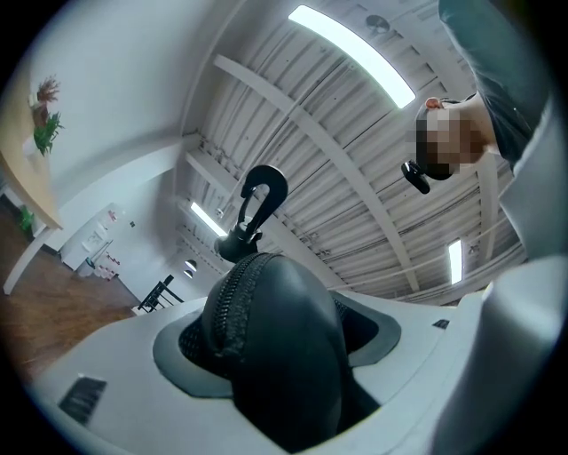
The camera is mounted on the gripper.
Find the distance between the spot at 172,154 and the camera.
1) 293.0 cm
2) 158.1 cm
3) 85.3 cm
2) 158.1 cm
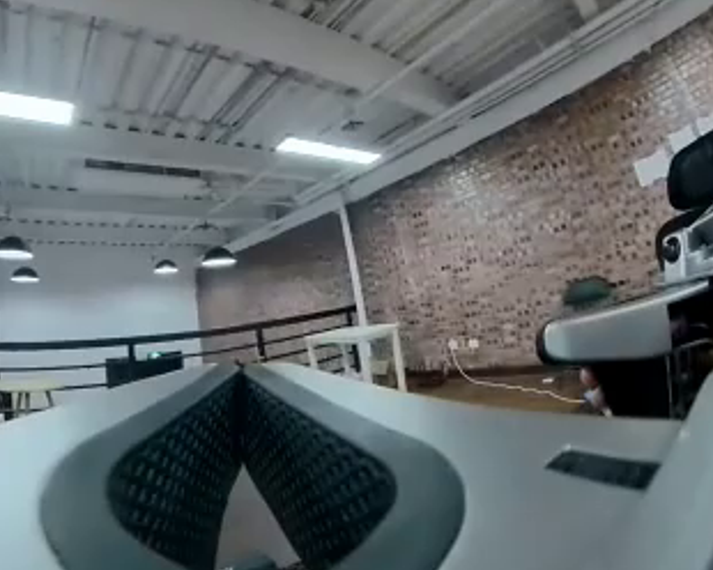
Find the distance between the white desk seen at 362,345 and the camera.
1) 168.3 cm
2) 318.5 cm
2) 318.5 cm
